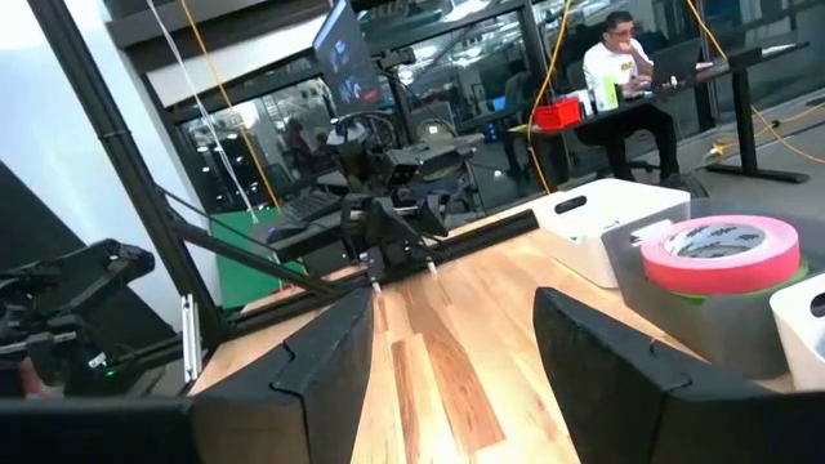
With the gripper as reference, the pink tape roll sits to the right.
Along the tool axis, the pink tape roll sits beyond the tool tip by 222 mm.
